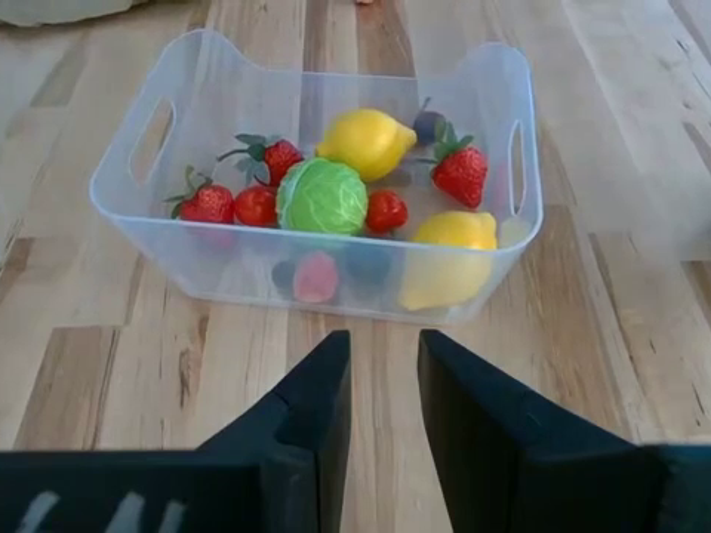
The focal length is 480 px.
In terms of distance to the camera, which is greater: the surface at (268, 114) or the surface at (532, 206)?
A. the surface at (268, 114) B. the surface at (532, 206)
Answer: A
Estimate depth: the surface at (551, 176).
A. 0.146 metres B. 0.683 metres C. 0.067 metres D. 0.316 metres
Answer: D
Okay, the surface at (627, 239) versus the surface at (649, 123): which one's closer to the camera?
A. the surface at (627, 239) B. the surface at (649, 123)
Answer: A
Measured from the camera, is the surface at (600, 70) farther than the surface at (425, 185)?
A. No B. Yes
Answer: B
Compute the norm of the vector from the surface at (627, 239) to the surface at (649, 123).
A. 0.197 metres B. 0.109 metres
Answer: B
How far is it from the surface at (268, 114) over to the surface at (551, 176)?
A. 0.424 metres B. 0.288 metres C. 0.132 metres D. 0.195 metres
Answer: D
